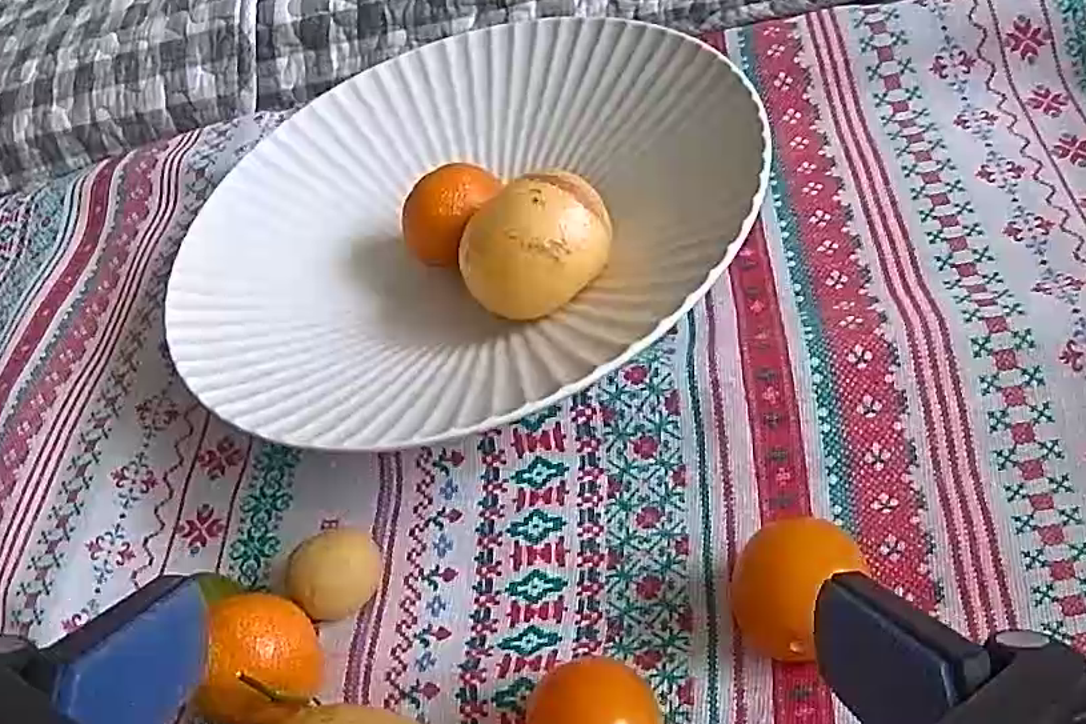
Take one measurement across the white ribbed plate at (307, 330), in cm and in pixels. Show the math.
Real size ≈ 20.7 cm
Edges: (171, 353), (762, 112)
Size in pixels = √((762 − 171)² + (353 − 112)²) = 638 px
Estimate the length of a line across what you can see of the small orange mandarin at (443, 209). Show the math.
Real size ≈ 3.6 cm
Edges: (417, 257), (469, 164)
Size in pixels = √((469 − 417)² + (257 − 164)²) = 107 px
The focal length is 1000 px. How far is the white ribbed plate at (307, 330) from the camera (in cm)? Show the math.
Distance = focal length × real size ÷ size in pixels = 1000 × 20.7 ÷ 638 = 32.4 cm
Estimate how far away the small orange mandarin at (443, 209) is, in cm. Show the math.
Distance = focal length × real size ÷ size in pixels = 1000 × 3.6 ÷ 107 = 33.6 cm
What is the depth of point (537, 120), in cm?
37.4
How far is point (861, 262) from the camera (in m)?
0.299
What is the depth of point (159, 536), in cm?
31.6
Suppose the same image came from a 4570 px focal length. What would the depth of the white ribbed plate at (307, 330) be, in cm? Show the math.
Distance = focal length × real size ÷ size in pixels = 4570 × 20.7 ÷ 638 = 148.3 cm
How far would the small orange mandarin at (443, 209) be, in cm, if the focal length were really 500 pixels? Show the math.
Distance = focal length × real size ÷ size in pixels = 500 × 3.6 ÷ 107 = 16.8 cm
